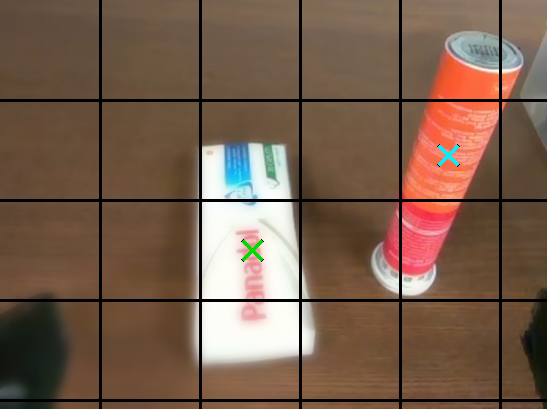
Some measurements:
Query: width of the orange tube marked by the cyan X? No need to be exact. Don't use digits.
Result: one inch
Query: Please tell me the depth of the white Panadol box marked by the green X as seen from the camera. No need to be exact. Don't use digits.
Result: nine inches
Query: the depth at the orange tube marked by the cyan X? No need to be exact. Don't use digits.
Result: seven inches
